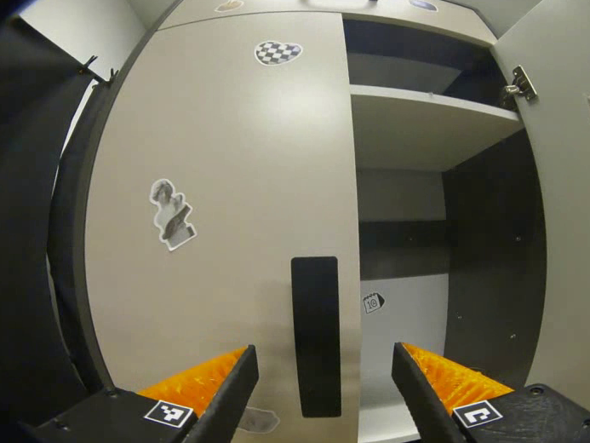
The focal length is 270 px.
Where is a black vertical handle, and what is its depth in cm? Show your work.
Pixel: (315, 336)
Edges: (293, 338), (339, 336)
Size in the image = sqrt((339 - 293)**2 + (338 - 336)**2) = 46 px
True size ~ 2.8 cm
Distance from the camera = focal length * true size / size in the image = 270 * 2.8 / 46 = 16.4 cm
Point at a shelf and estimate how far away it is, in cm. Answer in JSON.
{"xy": [429, 120], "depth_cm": 27.9}
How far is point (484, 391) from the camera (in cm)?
7.9
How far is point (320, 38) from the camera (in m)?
0.22
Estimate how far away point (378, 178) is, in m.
0.52
